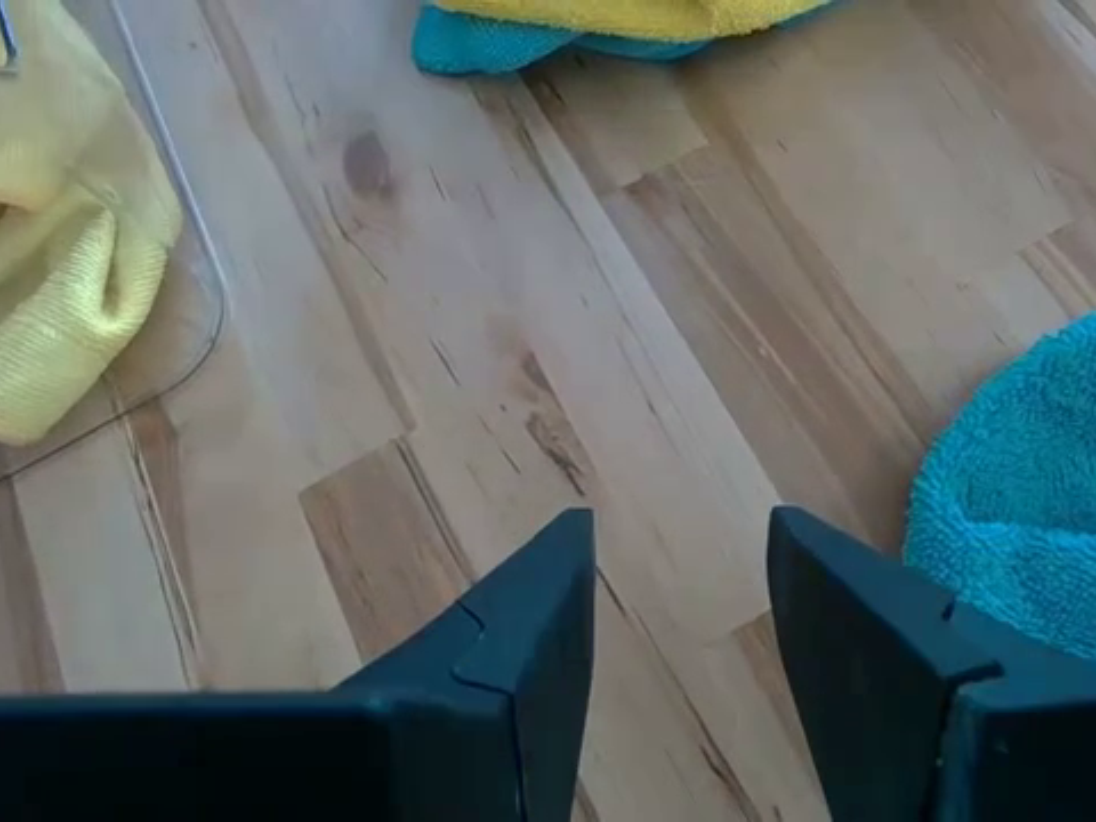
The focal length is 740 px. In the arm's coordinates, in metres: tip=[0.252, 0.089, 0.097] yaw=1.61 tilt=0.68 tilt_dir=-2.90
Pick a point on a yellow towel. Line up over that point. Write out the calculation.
Yellow towel: at (21, 272)
Where the gripper would land: (719, 592)
Error right in the image ≈ -0.226 m
Error up in the image ≈ 0.103 m
Image right, in the arm's axes = (cos(yaw), sin(yaw)) = (cos(1.61), sin(1.61)) = (-0.039, 0.999)
Image up, in the arm's axes = (-sin(yaw), cos(yaw)) = (-0.999, -0.039)
Move = error right × image right + error up × image up = -0.226 × (-0.039, 0.999) + 0.103 × (-0.999, -0.039) = (-0.094, -0.230) m
New position = tip + move = (0.252, 0.089) + (-0.094, -0.230) = (0.158, -0.141) m
Distance to move = √((-0.094)² + (-0.230)²) = 0.248 m
Lined up before moving (within 0.02 m)? 0.248 ≥ 0.02, so no
